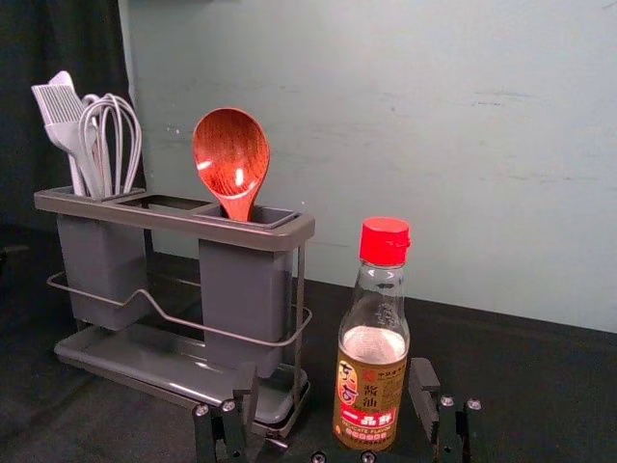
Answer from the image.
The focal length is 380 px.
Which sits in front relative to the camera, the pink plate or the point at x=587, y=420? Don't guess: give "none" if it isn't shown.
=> none
distance camera the bottle
Measure in centimeters. Roughly is fine. Write numbers in words. Don't guess: give "none" if it isn't shown.
=> Twenty-four centimetres.
Tell me if the point at x=405, y=449 is beyond 60 centimetres from the camera. Answer yes or no.
=> No.
distance the point at x=165, y=134 and the point at x=53, y=124
Measure in centimeters. Roughly is fine. Write numbers in words.
=> Sixty-six centimetres.
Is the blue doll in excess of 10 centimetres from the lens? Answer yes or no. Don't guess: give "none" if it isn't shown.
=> none
